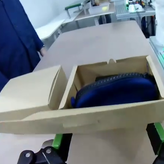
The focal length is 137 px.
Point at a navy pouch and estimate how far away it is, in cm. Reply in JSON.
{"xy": [120, 93], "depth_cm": 31.7}
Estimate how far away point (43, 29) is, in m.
1.39
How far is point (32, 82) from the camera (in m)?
0.41
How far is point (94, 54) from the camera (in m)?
0.64
